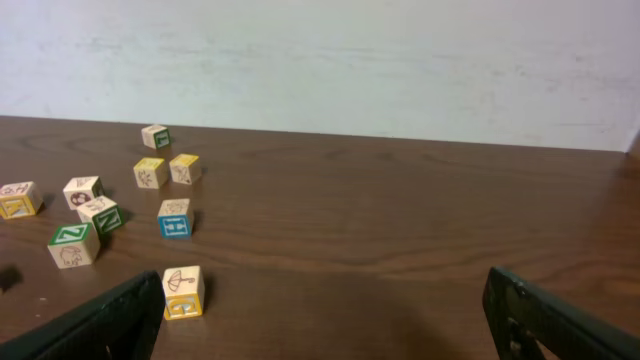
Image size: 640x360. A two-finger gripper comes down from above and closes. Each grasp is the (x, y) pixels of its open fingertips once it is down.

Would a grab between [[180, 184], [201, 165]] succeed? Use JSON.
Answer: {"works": true}

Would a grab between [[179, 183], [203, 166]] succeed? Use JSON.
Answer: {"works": true}

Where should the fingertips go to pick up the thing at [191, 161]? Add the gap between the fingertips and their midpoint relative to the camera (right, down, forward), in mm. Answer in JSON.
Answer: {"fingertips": [[168, 167], [211, 178]], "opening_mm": 75, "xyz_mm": [-181, -8, 459]}

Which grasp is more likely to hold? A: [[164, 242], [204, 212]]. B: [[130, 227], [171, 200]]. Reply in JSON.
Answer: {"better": "A", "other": "misses"}

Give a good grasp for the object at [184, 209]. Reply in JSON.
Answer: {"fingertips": [[153, 225], [203, 221]]}

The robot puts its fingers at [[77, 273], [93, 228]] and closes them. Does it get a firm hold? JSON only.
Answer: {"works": false, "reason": "blocked"}

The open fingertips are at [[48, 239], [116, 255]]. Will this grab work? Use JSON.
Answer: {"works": true}

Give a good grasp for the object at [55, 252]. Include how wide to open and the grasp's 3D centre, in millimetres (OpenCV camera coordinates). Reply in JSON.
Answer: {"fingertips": [[48, 254], [107, 247]], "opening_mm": 53, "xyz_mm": [-237, 72, 320]}

